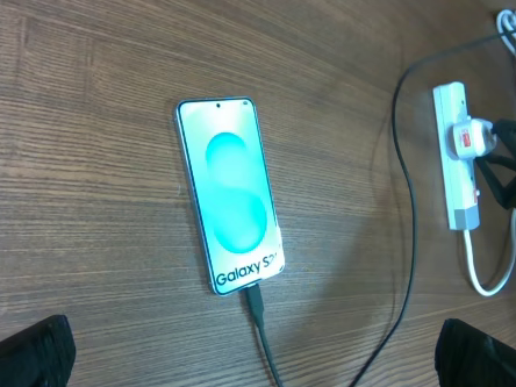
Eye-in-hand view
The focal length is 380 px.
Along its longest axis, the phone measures 14.4 centimetres.
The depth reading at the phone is 28.3 centimetres.
